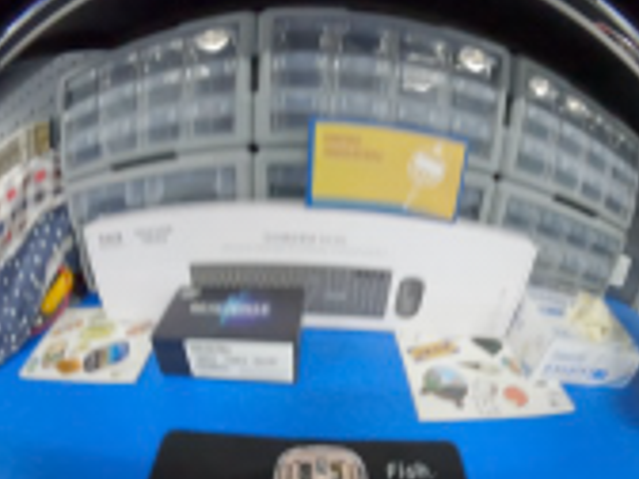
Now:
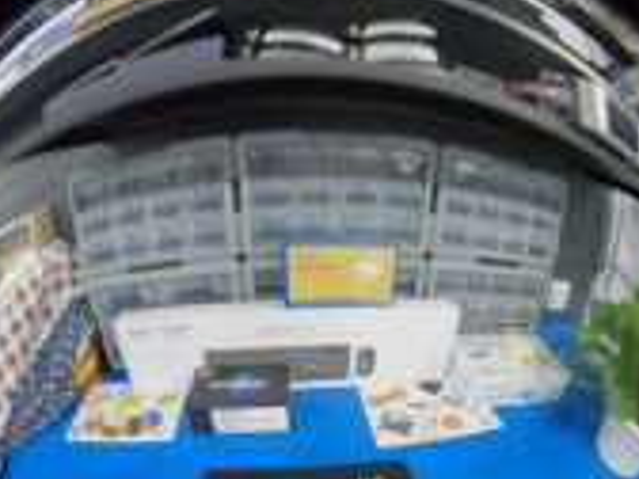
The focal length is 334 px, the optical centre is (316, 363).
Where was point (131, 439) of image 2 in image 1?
[87, 376]
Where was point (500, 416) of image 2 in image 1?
[569, 395]
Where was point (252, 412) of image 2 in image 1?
[243, 348]
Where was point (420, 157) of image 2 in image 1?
[492, 60]
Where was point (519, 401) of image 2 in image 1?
[589, 380]
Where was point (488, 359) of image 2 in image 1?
[563, 319]
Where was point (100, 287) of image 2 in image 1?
[80, 191]
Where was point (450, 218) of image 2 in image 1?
[526, 138]
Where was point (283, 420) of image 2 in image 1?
[286, 364]
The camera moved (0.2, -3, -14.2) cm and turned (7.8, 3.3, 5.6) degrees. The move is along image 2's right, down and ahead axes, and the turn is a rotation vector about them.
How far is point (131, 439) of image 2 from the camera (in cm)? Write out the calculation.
Match in image 1: (87, 376)
Lens distortion: too large to triangulate
Depth ~ 43.7 cm
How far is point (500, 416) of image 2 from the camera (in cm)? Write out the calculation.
Match in image 1: (569, 395)
Lens distortion: too large to triangulate
Depth ~ 47.8 cm
